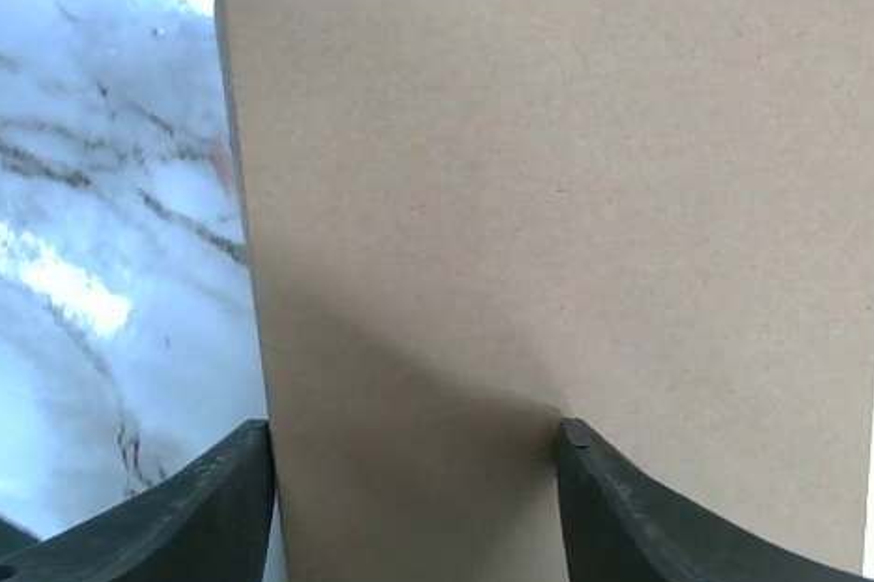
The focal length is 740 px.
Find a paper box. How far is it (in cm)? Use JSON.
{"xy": [559, 176], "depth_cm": 13.7}
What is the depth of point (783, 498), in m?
0.160
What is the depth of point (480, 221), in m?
0.137
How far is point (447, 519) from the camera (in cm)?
14.9
